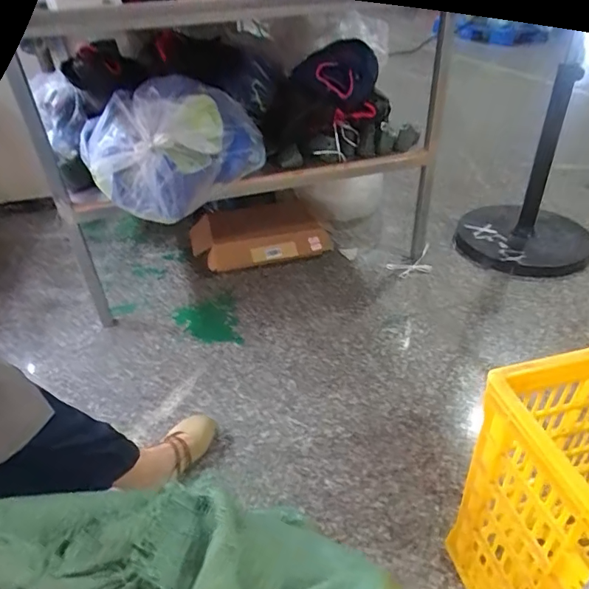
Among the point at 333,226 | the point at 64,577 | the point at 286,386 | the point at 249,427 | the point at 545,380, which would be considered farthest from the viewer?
the point at 333,226

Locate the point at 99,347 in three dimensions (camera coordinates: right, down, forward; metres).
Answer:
(-0.522, 0.141, 1.239)

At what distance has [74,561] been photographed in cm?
49.0

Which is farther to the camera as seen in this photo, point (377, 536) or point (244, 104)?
point (244, 104)

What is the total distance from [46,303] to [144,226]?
503 millimetres

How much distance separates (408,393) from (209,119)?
0.80m

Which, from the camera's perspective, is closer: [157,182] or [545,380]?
[545,380]

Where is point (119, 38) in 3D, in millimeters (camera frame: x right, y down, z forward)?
(-554, -810, 1463)

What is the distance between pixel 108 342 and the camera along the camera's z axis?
4.087ft

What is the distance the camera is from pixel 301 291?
4.603 ft

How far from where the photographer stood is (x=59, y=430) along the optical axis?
2.346 ft

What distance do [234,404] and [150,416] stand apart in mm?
192

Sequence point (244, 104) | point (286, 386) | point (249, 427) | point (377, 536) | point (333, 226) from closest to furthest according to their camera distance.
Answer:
point (377, 536), point (249, 427), point (286, 386), point (244, 104), point (333, 226)

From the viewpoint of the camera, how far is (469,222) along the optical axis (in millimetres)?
1704

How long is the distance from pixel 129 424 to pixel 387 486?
0.57 meters

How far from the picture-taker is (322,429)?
986 mm

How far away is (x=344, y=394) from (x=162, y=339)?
20.56 inches

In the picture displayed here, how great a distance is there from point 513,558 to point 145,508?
459 mm

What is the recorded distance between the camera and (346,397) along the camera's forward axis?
106.0 cm

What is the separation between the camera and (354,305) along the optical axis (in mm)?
1331

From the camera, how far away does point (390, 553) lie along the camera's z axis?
78.3 centimetres

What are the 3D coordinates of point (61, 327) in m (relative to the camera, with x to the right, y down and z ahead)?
(-0.665, 0.094, 1.323)
